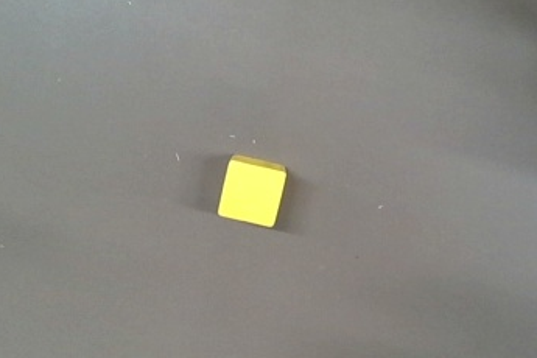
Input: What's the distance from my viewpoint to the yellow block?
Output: approximately 51.0 cm
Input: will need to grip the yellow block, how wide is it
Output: approximately 4.9 cm
